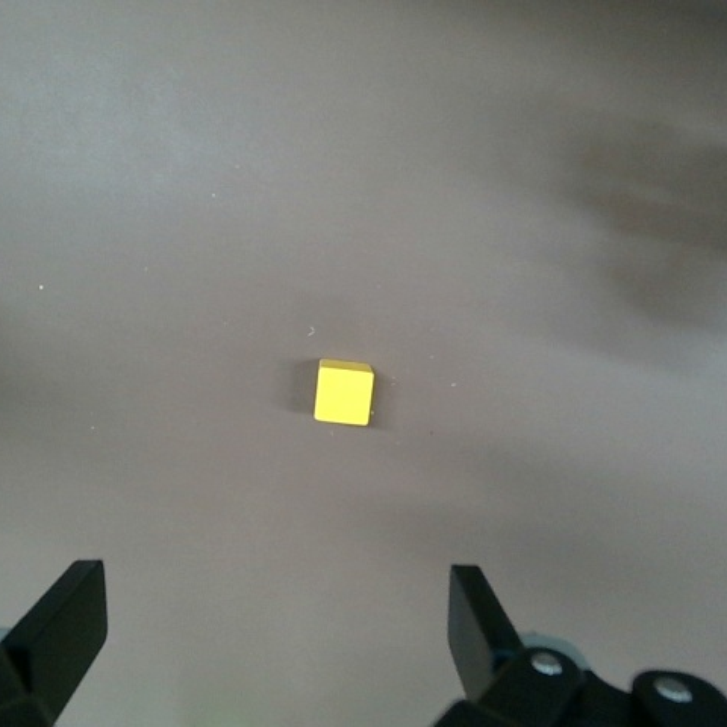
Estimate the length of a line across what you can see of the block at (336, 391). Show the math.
True size ≈ 4.9 cm
Opposite edges: (317, 389), (372, 395)
Apparent size = sqrt((372 - 317)^2 + (395 - 389)^2) = 55 px
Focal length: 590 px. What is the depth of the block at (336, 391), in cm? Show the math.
Depth = focal length * true size / apparent size = 590 * 4.9 / 55 = 52.6 cm
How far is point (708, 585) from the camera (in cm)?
60.4
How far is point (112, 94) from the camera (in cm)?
53.7
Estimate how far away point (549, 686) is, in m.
0.098
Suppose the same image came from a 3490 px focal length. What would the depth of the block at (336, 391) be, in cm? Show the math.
Depth = focal length * true size / apparent size = 3490 * 4.9 / 55 = 310.9 cm
